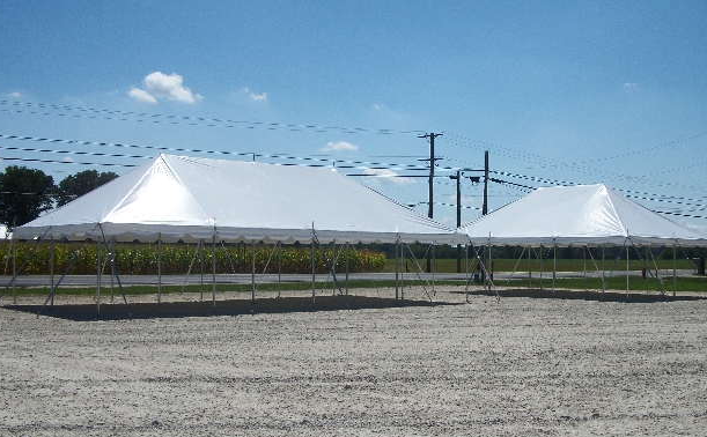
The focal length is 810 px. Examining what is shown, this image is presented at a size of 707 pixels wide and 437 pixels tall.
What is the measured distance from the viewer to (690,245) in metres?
22.4

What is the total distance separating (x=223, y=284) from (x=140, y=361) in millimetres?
18620

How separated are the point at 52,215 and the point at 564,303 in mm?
12438

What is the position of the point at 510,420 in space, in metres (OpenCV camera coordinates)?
(1.25, 1.61, 6.44)

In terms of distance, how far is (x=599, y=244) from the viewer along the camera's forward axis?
70.6ft

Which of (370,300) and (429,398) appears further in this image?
(370,300)

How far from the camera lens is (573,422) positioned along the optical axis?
21.0ft

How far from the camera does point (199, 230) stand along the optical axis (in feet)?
52.1

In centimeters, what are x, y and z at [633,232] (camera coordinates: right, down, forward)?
(729, 38, 2105)

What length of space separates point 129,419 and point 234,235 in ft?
33.1

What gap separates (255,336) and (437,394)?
528 centimetres

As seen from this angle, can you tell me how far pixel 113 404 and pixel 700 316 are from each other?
13504mm

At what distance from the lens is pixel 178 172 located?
58.6ft

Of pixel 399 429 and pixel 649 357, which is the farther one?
pixel 649 357

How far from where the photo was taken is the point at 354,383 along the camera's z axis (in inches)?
319

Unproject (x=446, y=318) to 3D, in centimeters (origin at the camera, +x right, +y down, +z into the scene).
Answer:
(183, 198, 1595)

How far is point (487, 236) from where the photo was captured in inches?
945

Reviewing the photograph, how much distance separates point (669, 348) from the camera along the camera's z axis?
36.7ft

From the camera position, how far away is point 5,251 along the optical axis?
1316 inches

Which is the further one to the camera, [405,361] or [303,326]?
[303,326]

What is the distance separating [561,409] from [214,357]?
4.60 m

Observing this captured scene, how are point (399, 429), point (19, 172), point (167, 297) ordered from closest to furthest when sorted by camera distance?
1. point (399, 429)
2. point (167, 297)
3. point (19, 172)

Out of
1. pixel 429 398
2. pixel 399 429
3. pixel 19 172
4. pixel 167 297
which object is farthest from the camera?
pixel 19 172
